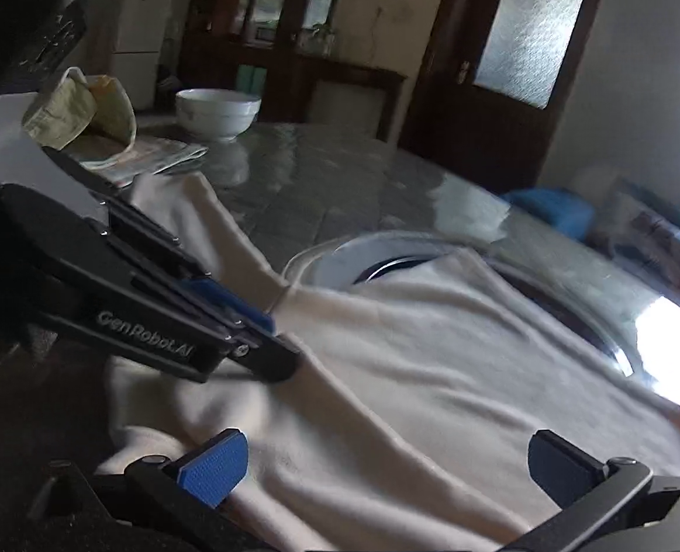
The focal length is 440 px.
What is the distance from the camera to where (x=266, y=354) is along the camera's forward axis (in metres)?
0.19

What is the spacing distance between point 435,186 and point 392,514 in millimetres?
535

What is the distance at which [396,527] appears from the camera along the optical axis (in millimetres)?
143

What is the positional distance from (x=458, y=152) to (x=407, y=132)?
31.3 centimetres

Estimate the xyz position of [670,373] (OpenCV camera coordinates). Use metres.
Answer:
(0.308, 0.083, 0.314)

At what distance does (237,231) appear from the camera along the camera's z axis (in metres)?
0.33

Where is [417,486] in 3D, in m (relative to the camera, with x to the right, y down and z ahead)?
(0.031, 0.087, 0.164)

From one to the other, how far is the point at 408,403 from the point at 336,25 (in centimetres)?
291.7

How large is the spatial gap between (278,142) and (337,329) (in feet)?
1.52

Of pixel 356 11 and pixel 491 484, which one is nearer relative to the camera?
pixel 491 484

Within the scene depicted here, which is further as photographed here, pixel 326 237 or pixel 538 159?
pixel 538 159

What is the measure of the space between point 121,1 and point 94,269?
4.21 m

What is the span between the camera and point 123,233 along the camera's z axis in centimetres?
17.8

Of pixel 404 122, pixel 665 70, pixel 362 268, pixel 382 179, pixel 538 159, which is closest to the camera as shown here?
pixel 362 268

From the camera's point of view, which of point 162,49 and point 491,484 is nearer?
point 491,484

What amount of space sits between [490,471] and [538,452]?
7.5 centimetres

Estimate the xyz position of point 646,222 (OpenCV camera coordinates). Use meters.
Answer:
(1.194, -0.252, 1.407)

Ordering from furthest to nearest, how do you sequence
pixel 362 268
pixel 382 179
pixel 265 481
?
pixel 382 179 → pixel 362 268 → pixel 265 481

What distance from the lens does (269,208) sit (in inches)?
16.30

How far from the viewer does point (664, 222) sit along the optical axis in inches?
54.20

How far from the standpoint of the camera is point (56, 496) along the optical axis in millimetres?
72

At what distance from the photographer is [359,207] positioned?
468 mm

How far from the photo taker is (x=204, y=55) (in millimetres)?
3700
